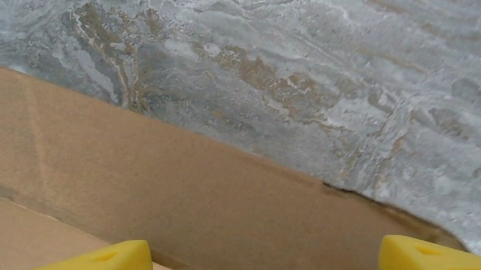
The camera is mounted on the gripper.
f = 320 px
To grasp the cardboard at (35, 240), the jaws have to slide left.
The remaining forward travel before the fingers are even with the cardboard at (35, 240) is 12.4 cm.
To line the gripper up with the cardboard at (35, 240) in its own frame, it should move 18.3 cm to the left and 11.5 cm down.
